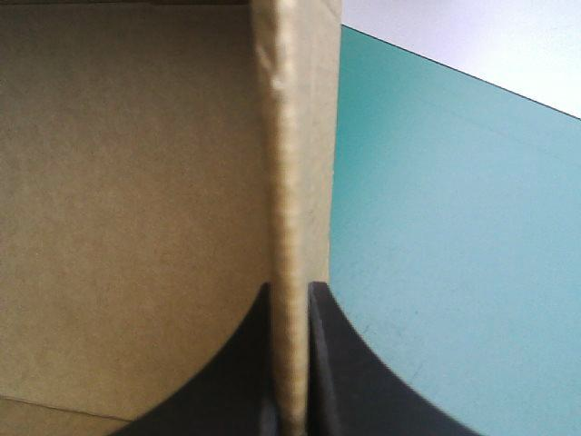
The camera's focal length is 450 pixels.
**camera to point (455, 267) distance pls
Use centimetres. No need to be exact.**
Roughly 38 cm from the viewpoint.

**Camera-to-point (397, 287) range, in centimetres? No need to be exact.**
The camera is 37 cm from point (397, 287).

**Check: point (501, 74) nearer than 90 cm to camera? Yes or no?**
yes

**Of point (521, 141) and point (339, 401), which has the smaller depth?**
Point (339, 401) sits closer.

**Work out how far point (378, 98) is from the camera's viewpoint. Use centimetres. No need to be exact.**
Approximately 46 cm.

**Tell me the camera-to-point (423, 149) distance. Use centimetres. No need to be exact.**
43 cm.

